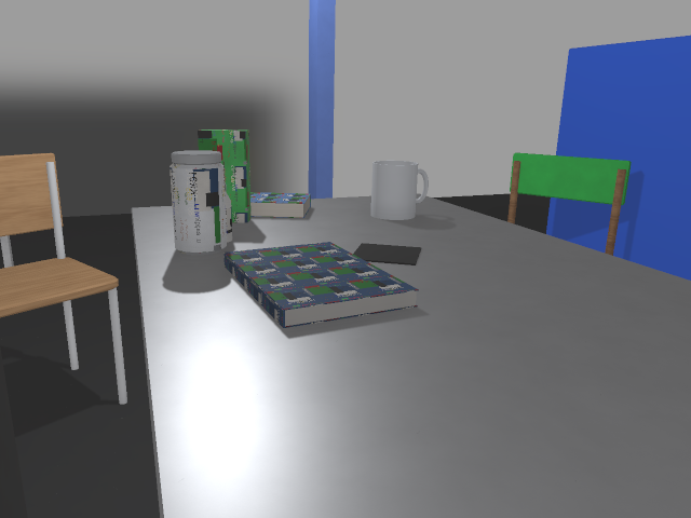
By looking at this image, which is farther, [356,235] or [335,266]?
[356,235]

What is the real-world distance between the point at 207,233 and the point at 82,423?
1.33m

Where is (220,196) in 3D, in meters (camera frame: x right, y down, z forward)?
(-0.188, -0.093, 0.830)

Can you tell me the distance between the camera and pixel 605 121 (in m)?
2.14

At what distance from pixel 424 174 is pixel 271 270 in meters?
0.56

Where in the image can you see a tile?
(388, 254)

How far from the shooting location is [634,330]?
1.949 feet

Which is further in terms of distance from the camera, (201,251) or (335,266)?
(201,251)

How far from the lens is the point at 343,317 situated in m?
0.60

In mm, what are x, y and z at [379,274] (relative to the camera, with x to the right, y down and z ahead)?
(42, 19, 692)

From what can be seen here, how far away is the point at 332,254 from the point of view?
0.78 meters

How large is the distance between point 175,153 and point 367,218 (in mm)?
438

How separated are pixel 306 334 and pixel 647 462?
0.31 meters

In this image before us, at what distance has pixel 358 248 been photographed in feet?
2.89

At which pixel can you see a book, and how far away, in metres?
(280, 204), 1.109 metres

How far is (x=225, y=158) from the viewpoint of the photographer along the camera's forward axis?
40.30 inches

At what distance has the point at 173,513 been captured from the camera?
0.31 metres

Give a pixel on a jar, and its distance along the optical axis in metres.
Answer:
(198, 202), 0.807 metres

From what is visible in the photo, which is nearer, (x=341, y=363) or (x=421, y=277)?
(x=341, y=363)

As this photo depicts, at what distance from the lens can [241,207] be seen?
104.9cm
